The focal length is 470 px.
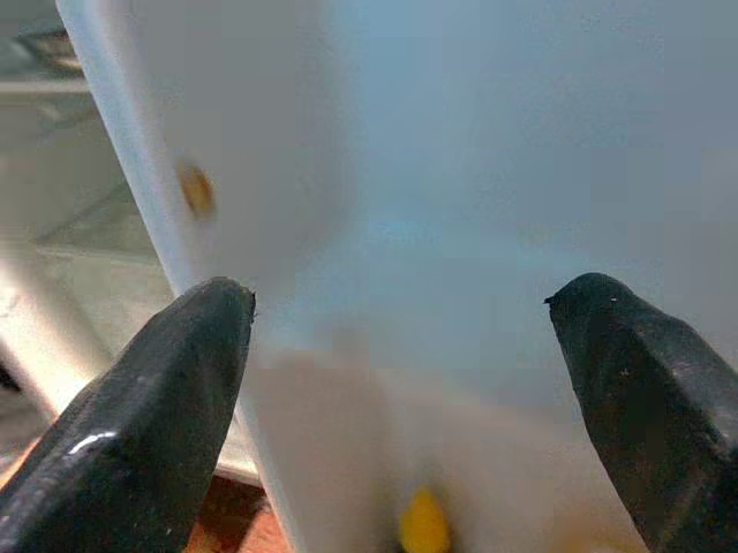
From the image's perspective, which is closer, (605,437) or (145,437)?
(145,437)

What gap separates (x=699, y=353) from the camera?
0.066 m

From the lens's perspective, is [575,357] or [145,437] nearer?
[145,437]

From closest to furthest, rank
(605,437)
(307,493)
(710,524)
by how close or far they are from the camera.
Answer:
(710,524) < (605,437) < (307,493)

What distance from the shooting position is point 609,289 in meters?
0.086

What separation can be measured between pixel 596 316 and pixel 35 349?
65.8 cm

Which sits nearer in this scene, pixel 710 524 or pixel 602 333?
pixel 710 524

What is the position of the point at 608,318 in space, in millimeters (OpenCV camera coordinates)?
(41, 9, 80)

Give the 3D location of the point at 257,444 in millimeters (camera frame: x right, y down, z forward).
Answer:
(-48, 76, 201)

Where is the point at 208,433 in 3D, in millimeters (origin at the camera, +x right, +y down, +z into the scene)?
(-26, 27, 75)

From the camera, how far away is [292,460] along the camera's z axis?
22.4cm

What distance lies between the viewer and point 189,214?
13.9 centimetres

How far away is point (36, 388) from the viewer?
568mm

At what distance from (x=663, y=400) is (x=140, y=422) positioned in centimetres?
7.1

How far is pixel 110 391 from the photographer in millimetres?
61

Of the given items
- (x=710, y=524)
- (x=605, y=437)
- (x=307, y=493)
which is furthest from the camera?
(x=307, y=493)

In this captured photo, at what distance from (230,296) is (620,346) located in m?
0.069

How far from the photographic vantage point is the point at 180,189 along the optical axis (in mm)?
133

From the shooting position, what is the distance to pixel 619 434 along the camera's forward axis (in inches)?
2.99

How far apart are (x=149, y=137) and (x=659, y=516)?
0.134 metres

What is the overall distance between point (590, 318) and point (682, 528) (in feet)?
0.112

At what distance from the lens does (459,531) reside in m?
0.301
